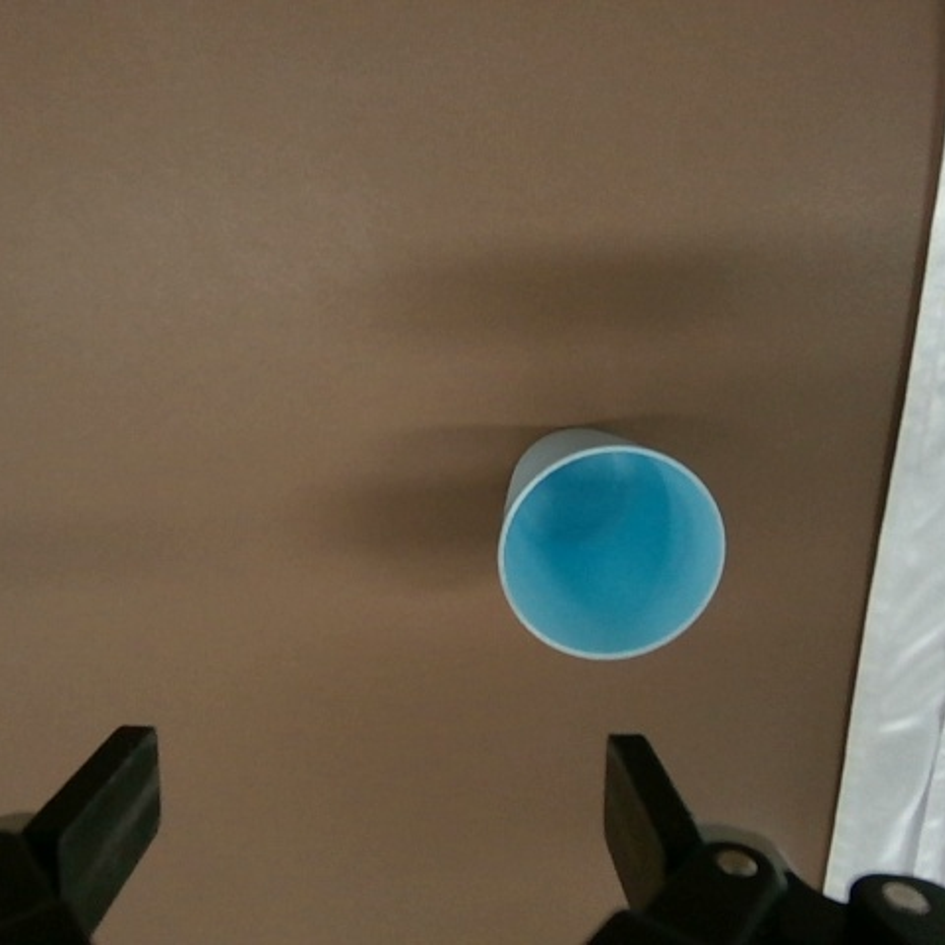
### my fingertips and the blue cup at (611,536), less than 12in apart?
Yep.

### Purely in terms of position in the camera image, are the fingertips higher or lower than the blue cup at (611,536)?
Lower.

